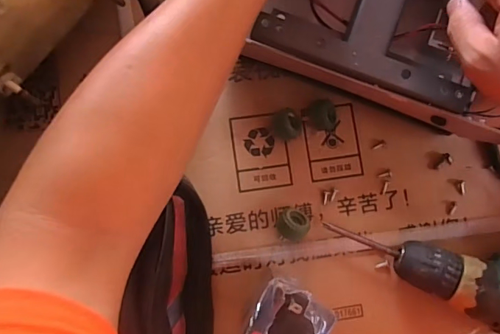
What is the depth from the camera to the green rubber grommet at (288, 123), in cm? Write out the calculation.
Edge pixels: (286, 108), (286, 141)
Actual size across the view: about 3.0 cm
Size in pixels = 141 - 108 = 33 px
Focal length: about 420 px
Depth = focal length * actual size / size in pixels = 420 * 3.0 / 33 = 38.2 cm
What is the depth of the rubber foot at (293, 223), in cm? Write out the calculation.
Edge pixels: (275, 225), (311, 225)
Actual size across the view: about 3.2 cm
Size in pixels = 311 - 275 = 36 px
Depth = focal length * actual size / size in pixels = 420 * 3.2 / 36 = 37.3 cm
